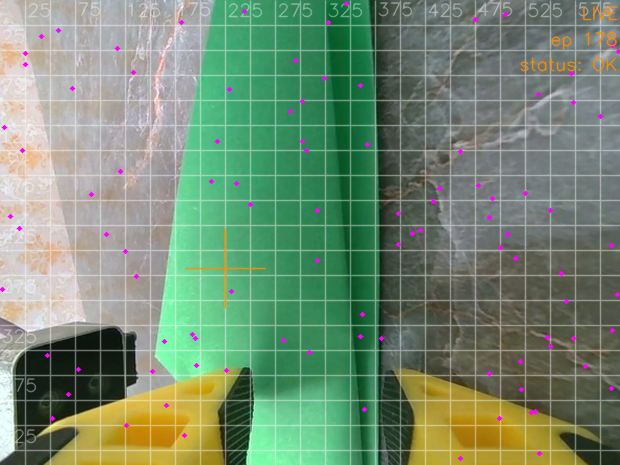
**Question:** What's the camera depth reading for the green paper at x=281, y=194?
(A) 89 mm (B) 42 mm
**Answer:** (A) 89 mm

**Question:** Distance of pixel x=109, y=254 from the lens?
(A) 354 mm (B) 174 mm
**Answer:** (A) 354 mm

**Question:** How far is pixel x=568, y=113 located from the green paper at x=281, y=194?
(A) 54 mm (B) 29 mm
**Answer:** (A) 54 mm

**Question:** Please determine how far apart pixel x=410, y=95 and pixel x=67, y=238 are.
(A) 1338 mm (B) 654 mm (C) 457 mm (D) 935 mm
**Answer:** (B) 654 mm

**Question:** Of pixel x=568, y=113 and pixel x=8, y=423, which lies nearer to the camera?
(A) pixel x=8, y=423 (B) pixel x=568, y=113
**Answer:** (B) pixel x=568, y=113

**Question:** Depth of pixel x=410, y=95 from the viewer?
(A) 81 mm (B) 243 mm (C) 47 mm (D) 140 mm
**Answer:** (A) 81 mm

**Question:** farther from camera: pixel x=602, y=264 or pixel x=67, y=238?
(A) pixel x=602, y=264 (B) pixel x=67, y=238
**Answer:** (B) pixel x=67, y=238

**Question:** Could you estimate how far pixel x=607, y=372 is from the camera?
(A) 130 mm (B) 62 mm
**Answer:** (B) 62 mm

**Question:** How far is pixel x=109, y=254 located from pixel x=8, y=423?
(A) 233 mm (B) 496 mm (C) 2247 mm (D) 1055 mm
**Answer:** (A) 233 mm

